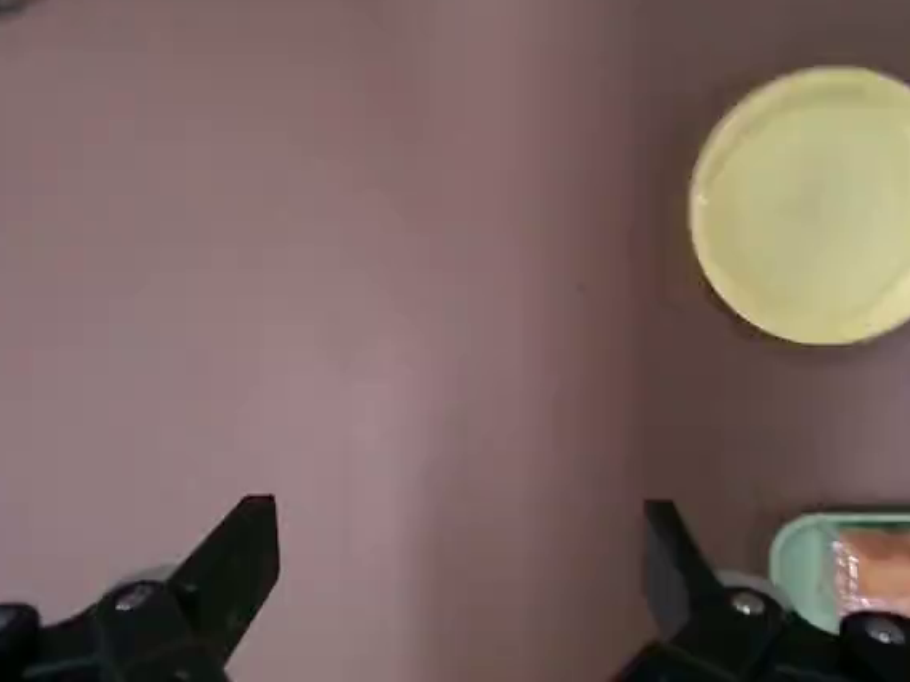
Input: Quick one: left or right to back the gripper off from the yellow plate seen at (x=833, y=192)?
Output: Left
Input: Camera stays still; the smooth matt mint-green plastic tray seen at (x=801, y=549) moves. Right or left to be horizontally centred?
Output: Left
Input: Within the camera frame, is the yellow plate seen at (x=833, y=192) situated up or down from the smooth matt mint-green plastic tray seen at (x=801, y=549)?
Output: Up
